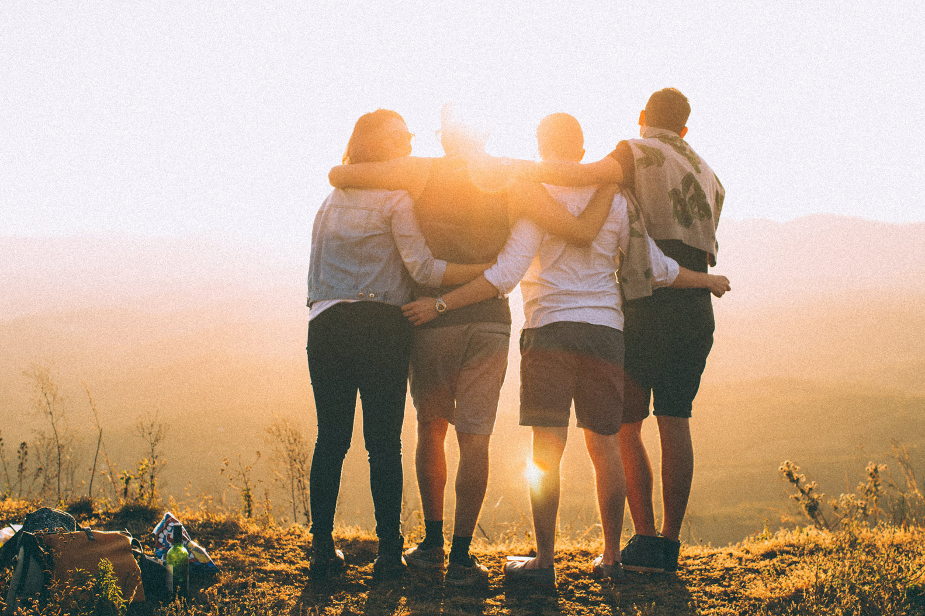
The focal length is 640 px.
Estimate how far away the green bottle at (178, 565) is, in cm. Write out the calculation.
Endpoints: (176, 524), (176, 595)
Actual size ≈ 32.3 cm
Apparent size = 595 - 524 = 71 px
Depth = focal length · actual size / apparent size = 640 · 32.3 / 71 = 291.2 cm
